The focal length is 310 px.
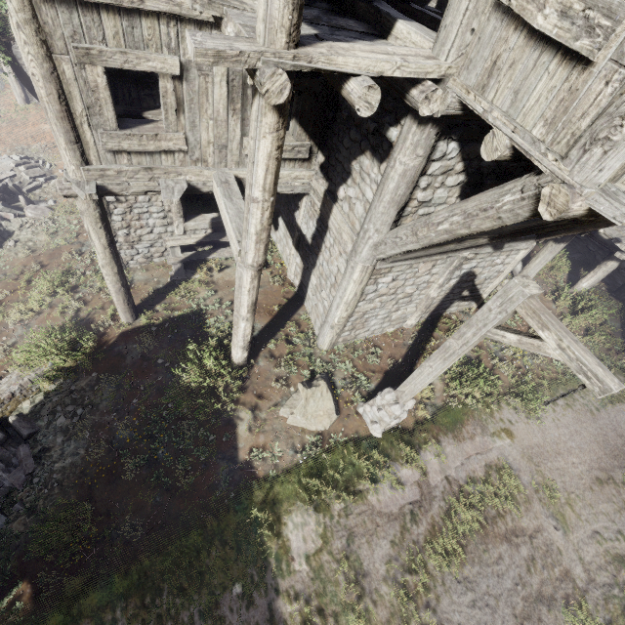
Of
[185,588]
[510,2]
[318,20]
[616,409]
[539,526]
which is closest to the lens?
[510,2]

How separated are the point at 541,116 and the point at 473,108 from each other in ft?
2.51

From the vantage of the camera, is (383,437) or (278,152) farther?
(383,437)

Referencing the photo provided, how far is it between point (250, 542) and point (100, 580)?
273cm

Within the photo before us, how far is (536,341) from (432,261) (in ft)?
11.5

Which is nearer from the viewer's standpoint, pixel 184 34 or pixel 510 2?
pixel 510 2

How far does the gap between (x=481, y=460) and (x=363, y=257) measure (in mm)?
5274

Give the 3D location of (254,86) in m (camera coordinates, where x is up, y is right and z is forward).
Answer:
(2.42, -0.62, 3.35)

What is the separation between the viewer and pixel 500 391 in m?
8.31

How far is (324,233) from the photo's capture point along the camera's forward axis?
7227 millimetres

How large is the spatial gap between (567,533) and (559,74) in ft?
26.6

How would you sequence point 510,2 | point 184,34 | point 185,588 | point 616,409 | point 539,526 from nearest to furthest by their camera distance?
point 510,2 < point 184,34 < point 185,588 < point 539,526 < point 616,409

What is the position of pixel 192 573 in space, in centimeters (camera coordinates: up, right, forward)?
(-455, -208, 544)

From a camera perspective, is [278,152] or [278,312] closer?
[278,152]

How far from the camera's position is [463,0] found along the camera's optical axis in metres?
3.29

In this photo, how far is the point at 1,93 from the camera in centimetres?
1842

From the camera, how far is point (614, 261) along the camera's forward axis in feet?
31.7

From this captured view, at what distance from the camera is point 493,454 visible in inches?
279

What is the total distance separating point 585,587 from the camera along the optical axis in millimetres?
5859

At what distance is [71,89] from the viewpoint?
4.63 m

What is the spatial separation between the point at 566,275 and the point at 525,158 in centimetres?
1079

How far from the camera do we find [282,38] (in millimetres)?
2945

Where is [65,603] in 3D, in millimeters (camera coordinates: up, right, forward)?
(-4917, -4173, 5289)
